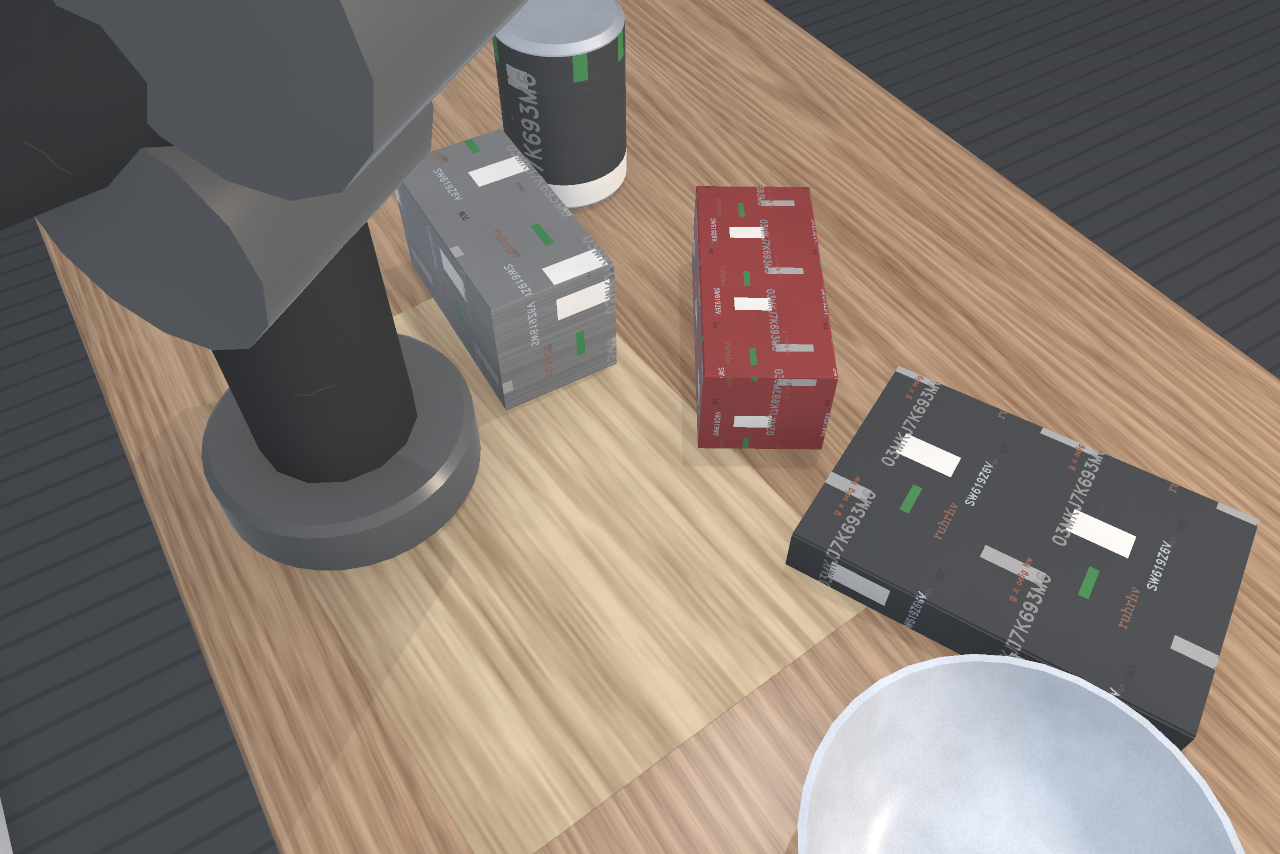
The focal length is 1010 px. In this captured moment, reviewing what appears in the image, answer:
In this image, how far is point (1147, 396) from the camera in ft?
1.725

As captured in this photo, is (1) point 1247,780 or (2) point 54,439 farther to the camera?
(2) point 54,439

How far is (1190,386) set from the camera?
53.0 centimetres

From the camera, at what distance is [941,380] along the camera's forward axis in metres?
0.533

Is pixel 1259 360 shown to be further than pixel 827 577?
Yes

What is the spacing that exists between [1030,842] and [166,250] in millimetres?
372

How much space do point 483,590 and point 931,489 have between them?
0.680 ft

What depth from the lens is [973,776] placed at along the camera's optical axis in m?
0.394

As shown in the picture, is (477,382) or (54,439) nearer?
(477,382)

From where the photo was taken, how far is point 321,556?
17.50 inches

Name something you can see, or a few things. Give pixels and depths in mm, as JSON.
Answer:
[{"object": "can", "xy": [566, 94], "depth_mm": 553}]

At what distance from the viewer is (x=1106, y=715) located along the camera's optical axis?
0.374m

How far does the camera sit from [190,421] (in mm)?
514

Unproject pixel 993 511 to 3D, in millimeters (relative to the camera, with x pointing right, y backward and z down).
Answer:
(158, -449, 38)

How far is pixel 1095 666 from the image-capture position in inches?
15.86

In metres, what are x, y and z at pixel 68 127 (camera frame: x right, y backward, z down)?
(-0.156, -0.275, -0.082)

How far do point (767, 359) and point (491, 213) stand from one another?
0.518ft

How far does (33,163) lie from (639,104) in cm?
46.2
